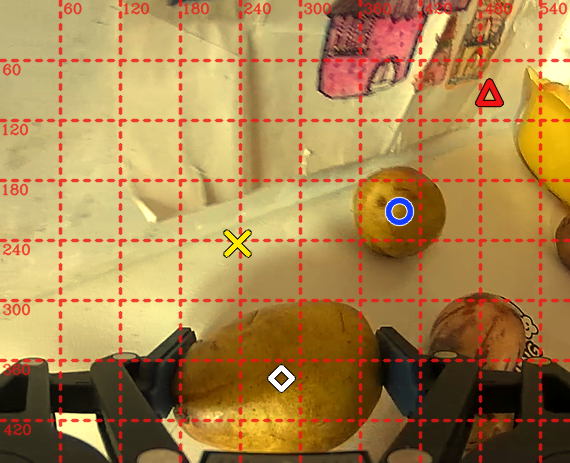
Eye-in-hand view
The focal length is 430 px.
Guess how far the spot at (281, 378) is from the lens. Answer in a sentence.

The depth of the spot at (281, 378) is 10.9 cm.

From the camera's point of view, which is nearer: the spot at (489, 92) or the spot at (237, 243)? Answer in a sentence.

Measured from the camera, the closer of the spot at (489, 92) and the spot at (237, 243) is the spot at (237, 243).

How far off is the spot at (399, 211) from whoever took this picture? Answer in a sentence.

The distance from the camera to the spot at (399, 211) is 21.8 cm.

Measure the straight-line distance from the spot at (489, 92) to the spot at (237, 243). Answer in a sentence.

A string stretched from the spot at (489, 92) to the spot at (237, 243) would measure 32.6 cm.

